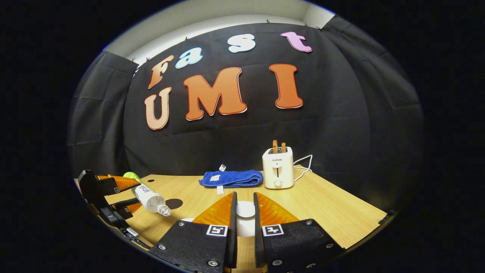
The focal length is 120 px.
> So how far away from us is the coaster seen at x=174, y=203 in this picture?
about 347 mm
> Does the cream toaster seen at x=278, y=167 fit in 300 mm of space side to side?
yes
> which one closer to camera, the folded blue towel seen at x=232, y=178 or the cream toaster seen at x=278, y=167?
the cream toaster
